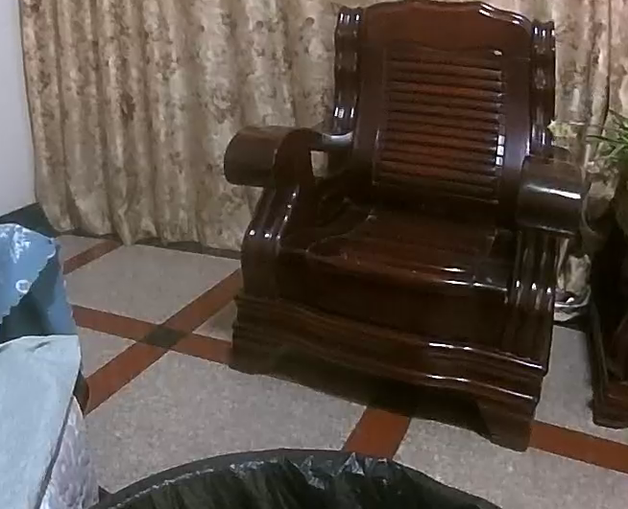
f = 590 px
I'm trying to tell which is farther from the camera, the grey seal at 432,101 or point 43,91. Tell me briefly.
I can't see the grey seal here.

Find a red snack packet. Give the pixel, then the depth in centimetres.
I can't spot any red snack packet.

